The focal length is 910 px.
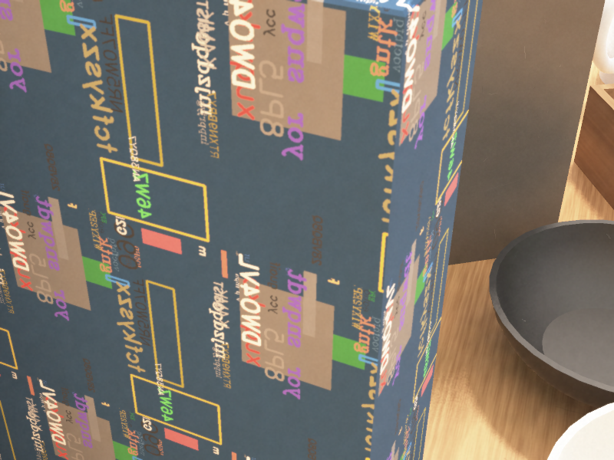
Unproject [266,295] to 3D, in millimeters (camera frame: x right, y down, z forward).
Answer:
(-10, 16, 219)

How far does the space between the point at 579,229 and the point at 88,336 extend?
26.1cm

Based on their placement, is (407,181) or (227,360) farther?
(227,360)

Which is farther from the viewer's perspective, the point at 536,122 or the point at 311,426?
the point at 536,122

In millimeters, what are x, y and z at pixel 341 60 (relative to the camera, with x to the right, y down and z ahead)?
(7, -33, 175)

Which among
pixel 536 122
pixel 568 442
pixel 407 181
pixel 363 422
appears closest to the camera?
pixel 407 181

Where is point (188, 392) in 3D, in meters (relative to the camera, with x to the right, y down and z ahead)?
(-0.033, 0.045, 0.253)

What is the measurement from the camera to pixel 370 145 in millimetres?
183

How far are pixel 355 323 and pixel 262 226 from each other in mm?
31

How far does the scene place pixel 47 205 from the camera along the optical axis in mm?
235

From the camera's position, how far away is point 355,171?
0.617 ft

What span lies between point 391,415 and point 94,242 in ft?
0.302

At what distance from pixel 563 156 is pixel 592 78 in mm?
225

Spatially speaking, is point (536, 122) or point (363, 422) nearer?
point (363, 422)

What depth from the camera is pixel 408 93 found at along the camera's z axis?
0.592 ft

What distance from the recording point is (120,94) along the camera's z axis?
204 mm

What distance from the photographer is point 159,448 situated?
0.274 m

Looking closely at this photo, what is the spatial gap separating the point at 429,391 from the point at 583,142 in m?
0.286

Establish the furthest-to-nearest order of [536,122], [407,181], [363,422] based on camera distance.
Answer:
[536,122], [363,422], [407,181]

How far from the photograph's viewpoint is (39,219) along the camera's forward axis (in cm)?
23.9

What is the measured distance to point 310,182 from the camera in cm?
19.5

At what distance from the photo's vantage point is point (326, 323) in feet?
0.707

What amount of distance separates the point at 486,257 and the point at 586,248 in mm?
52
